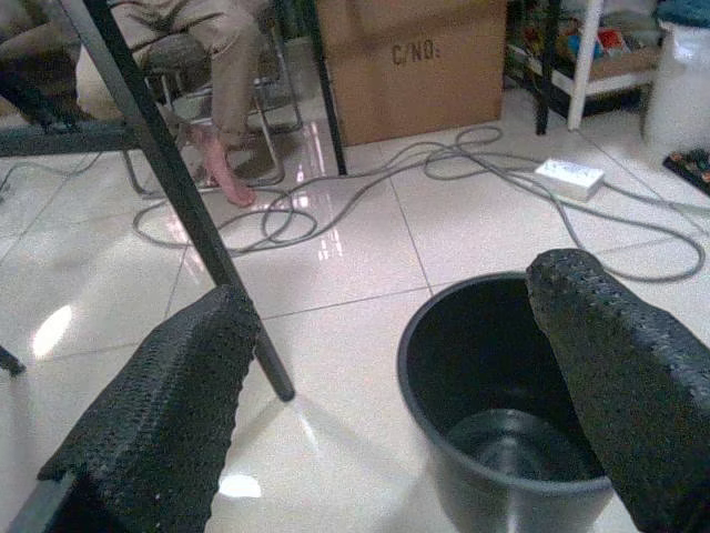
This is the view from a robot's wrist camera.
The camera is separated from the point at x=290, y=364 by 0.81 m.
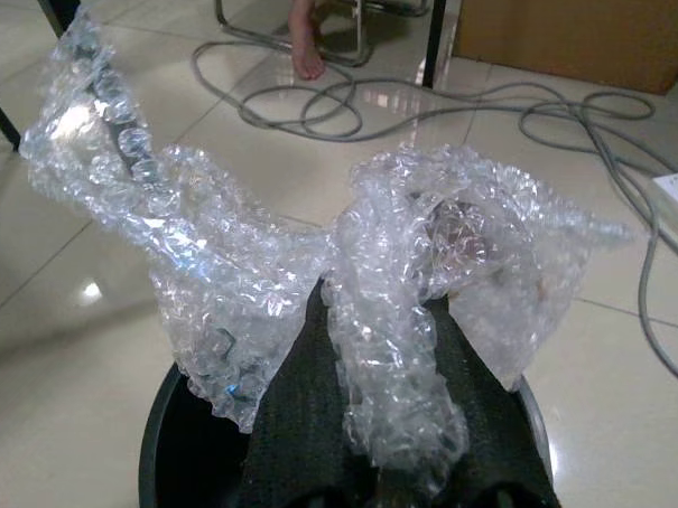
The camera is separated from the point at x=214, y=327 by 0.12 m.
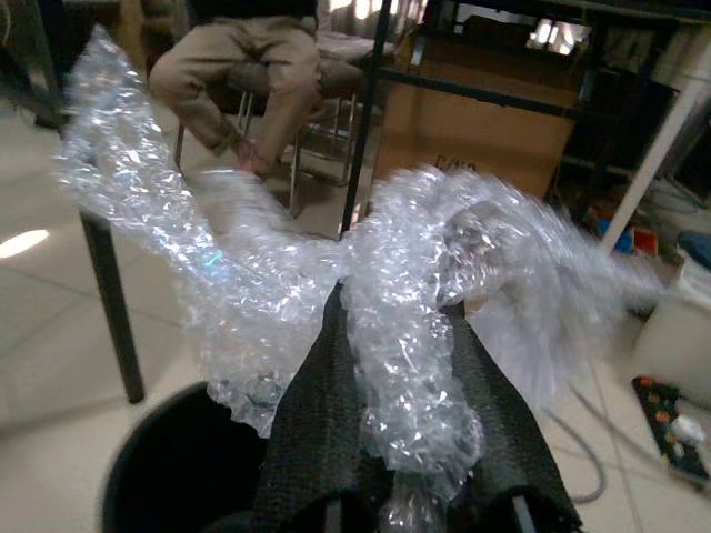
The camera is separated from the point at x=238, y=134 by 1.38 m.
